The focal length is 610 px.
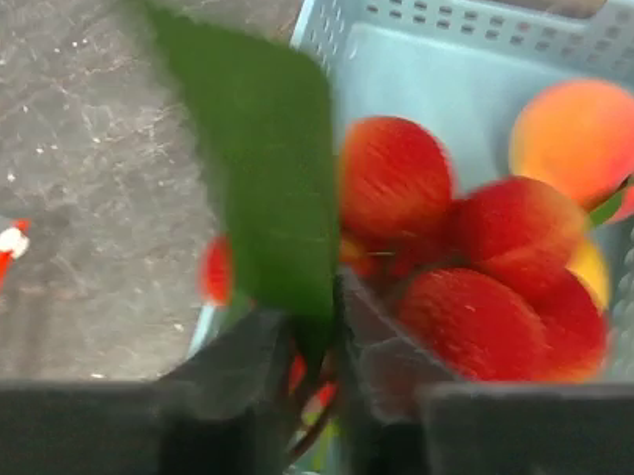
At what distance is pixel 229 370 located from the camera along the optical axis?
0.085 metres

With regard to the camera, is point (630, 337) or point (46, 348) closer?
point (630, 337)

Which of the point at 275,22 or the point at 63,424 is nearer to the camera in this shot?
the point at 63,424

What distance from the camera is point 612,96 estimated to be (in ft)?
0.980

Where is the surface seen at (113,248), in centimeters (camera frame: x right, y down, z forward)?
(-13.0, 0.7, 39.3)

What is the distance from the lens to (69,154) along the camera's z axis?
1.326ft

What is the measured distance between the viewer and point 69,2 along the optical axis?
0.417 m

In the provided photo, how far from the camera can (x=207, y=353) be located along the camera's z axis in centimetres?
9.1

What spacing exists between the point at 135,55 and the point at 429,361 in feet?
1.226

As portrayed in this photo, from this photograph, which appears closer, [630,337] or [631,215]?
[630,337]

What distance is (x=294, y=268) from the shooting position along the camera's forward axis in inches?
4.36

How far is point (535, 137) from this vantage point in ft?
1.019

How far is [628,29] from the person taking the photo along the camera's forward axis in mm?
305

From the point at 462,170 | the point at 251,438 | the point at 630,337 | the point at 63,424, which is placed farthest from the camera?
the point at 462,170

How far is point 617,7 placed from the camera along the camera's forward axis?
0.954 ft

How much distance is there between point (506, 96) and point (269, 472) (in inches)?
12.95

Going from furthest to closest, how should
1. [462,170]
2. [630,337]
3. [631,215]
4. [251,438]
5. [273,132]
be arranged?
[462,170], [631,215], [630,337], [273,132], [251,438]

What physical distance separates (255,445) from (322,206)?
0.046 m

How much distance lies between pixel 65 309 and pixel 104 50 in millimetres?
174

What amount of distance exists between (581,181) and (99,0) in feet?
1.093

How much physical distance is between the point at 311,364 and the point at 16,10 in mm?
412

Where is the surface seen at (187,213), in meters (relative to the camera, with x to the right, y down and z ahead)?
(-0.082, -0.015, 0.389)

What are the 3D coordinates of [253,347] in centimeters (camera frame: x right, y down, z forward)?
(-1.0, 1.7, 9.4)
